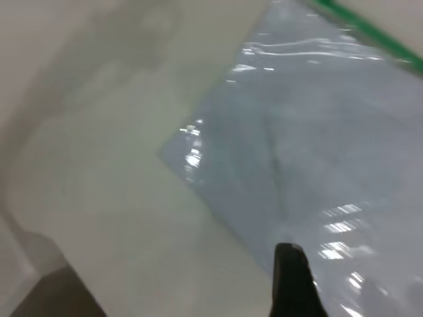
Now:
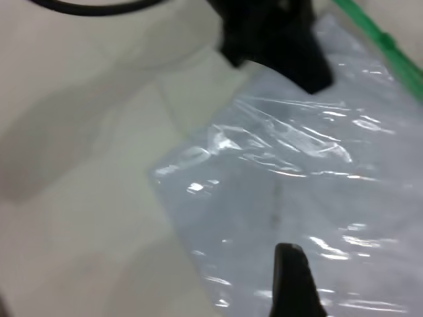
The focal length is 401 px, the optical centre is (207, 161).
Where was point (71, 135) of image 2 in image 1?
[92, 105]
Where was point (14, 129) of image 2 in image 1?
[43, 108]
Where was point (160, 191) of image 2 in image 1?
[172, 137]
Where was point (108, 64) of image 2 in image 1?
[116, 41]
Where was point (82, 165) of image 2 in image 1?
[104, 128]
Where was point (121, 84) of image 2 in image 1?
[129, 56]
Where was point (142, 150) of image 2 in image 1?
[153, 108]
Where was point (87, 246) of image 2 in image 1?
[116, 191]
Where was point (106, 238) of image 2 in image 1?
[131, 182]
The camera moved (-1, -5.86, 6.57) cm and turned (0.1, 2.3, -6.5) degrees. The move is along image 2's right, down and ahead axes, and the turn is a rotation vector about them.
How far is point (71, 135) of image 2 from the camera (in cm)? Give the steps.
Match in image 1: (92, 105)
Lens distortion: small
With the camera's turn undone = (92, 105) rotated by (-0.1, -2.3, 6.5) degrees = (82, 91)
Disparity in y = 91 − 135 = -44 px
Pixels from centre = 91 − 161 = -70 px
Depth = (focal length × move down − pixels from centre × move ahead) ÷ disparity = (401 × (-5.86) − (-70) × 6.57) ÷ (-44) = (-2349.86 − (-459.9)) ÷ (-44) = -1889.96 ÷ (-44) = 43.0 cm
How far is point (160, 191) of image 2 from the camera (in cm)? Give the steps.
Match in image 1: (172, 137)
Lens distortion: small
With the camera's turn undone = (172, 137) rotated by (-0.1, -2.3, 6.5) degrees = (159, 133)
Disparity in y = 133 − 191 = -58 px
Pixels from centre = 133 − 161 = -28 px
Depth = (focal length × move down − pixels from centre × move ahead) ÷ disparity = (401 × (-5.86) − (-28) × 6.57) ÷ (-58) = (-2349.86 − (-183.96)) ÷ (-58) = -2165.9 ÷ (-58) = 37.3 cm
